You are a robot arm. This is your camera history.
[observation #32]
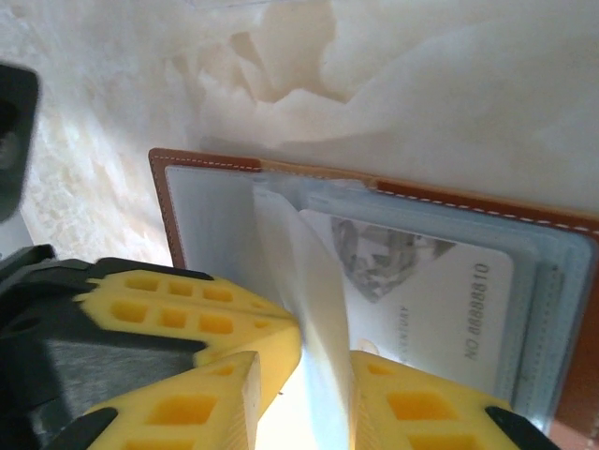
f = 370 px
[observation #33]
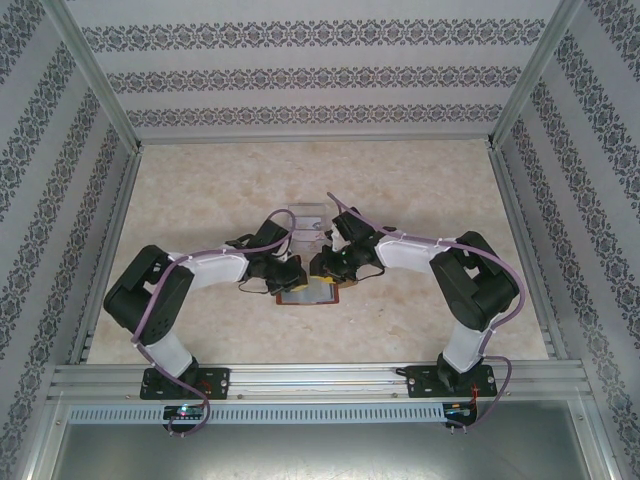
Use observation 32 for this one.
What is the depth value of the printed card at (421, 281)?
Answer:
9.0 cm.
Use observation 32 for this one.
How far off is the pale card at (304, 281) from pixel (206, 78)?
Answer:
7.8 cm.
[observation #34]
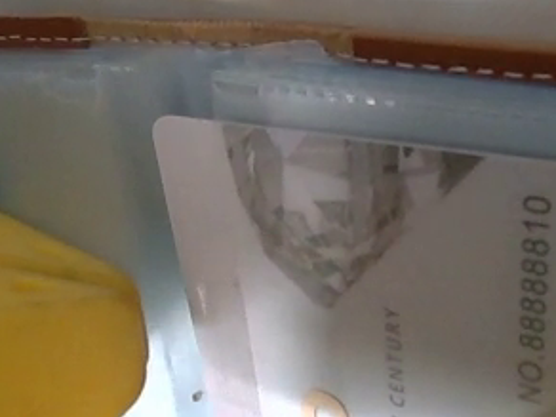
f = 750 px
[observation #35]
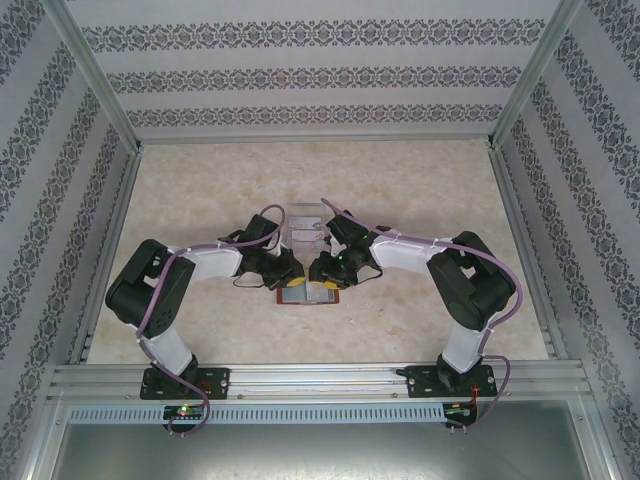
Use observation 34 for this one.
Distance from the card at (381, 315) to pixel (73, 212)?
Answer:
5.5 cm.
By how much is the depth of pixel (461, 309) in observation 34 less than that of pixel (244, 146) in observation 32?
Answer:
4.8 cm.
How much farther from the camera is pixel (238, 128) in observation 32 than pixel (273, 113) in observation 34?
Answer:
4.1 cm.
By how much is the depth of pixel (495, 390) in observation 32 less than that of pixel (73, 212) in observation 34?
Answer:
3.2 cm.
